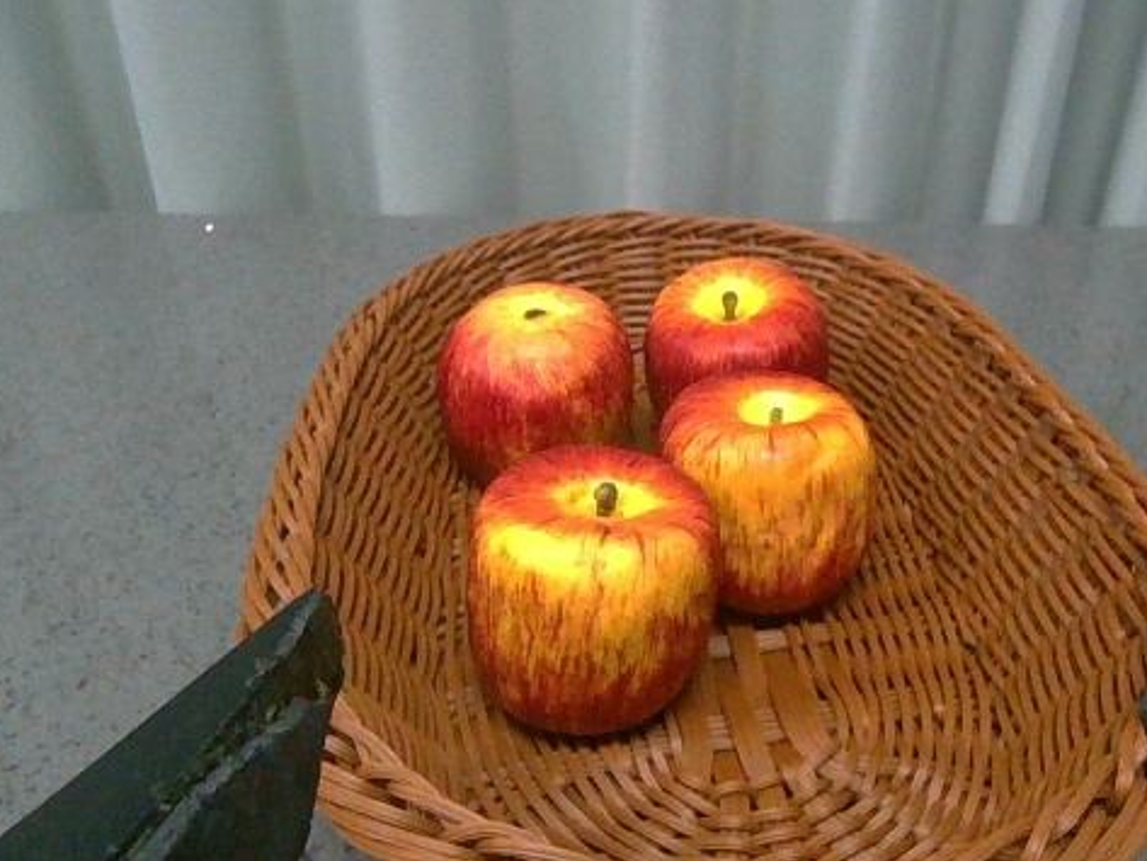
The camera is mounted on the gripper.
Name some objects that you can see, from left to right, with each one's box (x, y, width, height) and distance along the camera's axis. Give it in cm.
red yellow apple: [436, 281, 197, 204], 32.6 cm
red yellow apple: [466, 444, 254, 291], 22.7 cm
red yellow apple: [643, 257, 186, 160], 33.8 cm
red yellow apple: [660, 374, 218, 240], 27.2 cm

